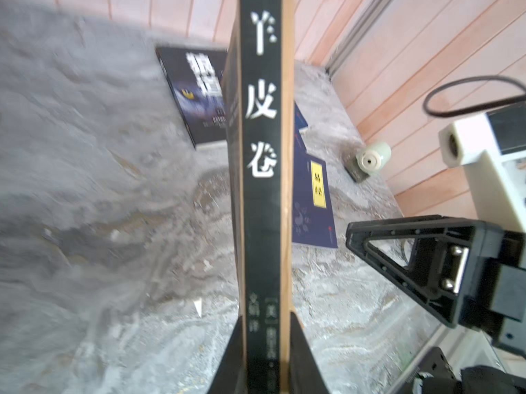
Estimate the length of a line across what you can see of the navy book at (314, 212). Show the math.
Physical size: about 17.6 cm
Endpoints: (314, 156), (314, 245)
Size in the image = 245 - 156 = 89 px
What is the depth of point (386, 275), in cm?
17.1
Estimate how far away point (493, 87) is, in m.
0.491
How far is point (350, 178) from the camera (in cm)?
54.6
